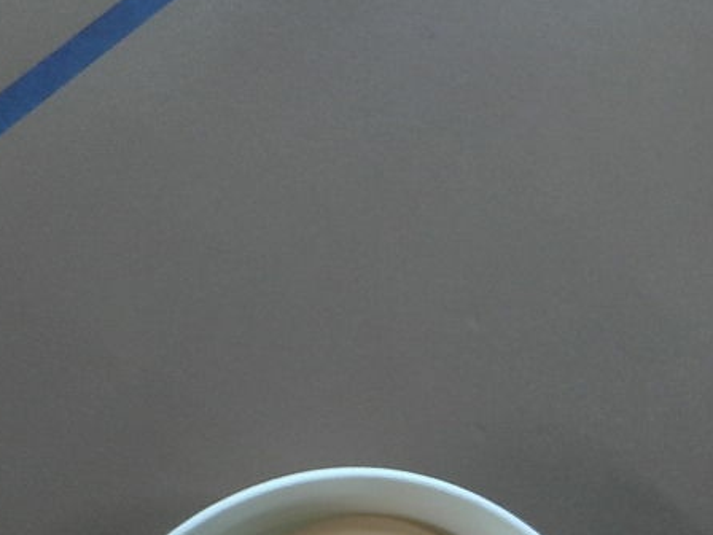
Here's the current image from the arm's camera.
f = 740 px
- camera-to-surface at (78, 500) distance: 0.174 meters
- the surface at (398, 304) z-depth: 0.204 meters
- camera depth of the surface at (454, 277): 0.210 meters
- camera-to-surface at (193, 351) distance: 0.190 meters
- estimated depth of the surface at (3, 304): 0.184 meters
